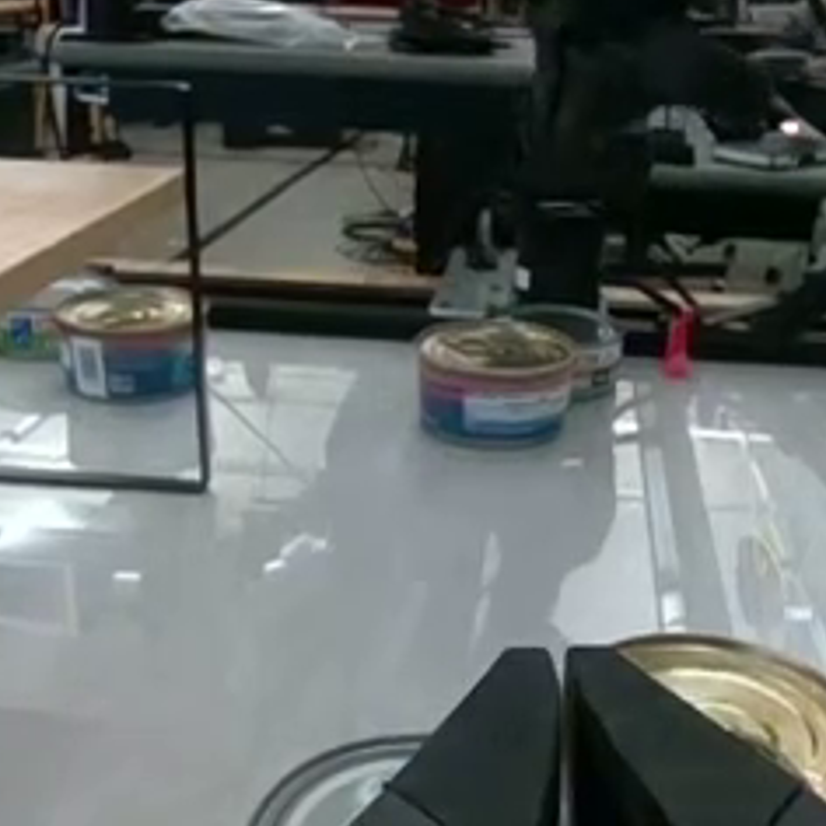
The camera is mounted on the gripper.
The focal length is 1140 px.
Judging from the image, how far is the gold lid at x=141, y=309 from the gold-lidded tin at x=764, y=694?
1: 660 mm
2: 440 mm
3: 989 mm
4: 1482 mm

2

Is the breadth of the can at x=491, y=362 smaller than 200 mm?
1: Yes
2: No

1

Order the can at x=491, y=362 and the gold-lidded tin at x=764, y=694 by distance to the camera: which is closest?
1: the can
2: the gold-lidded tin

2

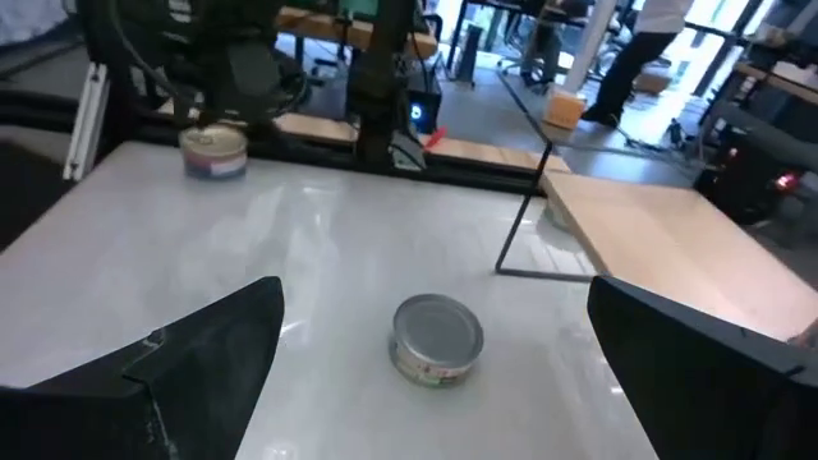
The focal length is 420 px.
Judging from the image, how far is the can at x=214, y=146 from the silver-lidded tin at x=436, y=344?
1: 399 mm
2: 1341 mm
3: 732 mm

1

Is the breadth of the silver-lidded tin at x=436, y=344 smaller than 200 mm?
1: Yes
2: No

1

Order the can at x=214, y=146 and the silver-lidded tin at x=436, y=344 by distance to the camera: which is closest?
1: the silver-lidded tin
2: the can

1

